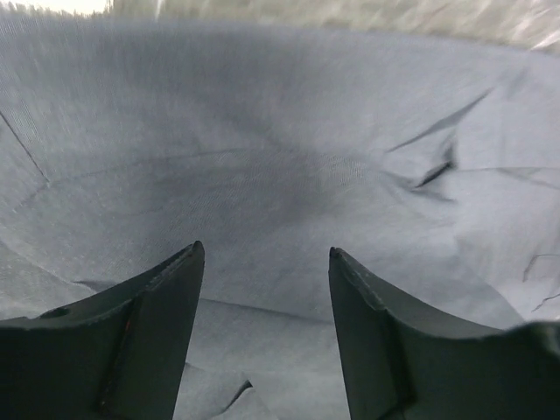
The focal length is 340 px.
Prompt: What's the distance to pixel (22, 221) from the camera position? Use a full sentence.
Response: Judging by eye, pixel (22, 221) is 0.141m from the camera.

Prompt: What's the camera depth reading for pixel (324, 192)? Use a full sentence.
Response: Pixel (324, 192) is at a depth of 0.195m.

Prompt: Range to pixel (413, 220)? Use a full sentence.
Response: From the lens, pixel (413, 220) is about 0.227m away.

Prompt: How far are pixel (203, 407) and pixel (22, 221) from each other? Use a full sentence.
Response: In the real scene, pixel (203, 407) and pixel (22, 221) are separated by 0.166m, point to point.

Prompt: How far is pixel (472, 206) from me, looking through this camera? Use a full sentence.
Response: Measured from the camera, pixel (472, 206) is 0.250m away.

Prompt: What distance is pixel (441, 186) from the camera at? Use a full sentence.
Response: The camera is separated from pixel (441, 186) by 0.223m.

